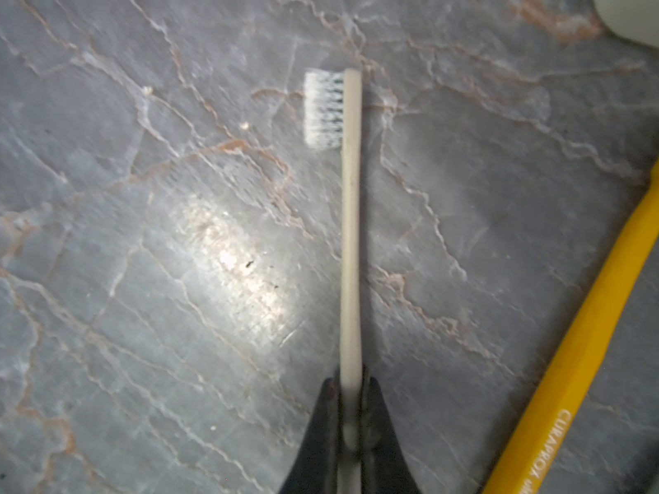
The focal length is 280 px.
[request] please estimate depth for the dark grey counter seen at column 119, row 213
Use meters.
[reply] 0.100
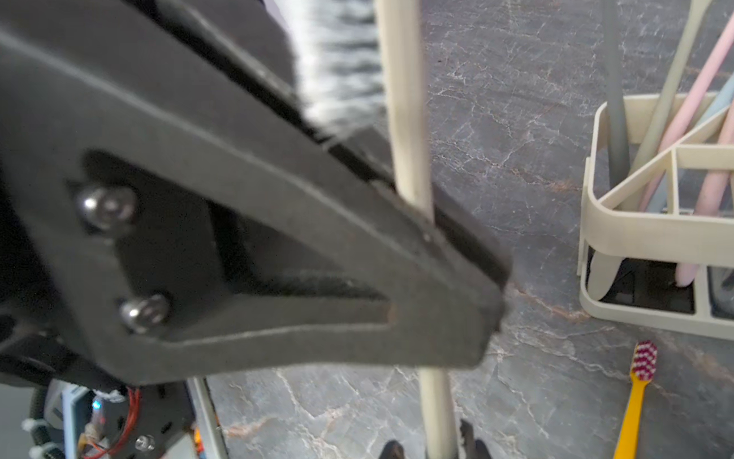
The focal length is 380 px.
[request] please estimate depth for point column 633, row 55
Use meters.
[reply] 0.360
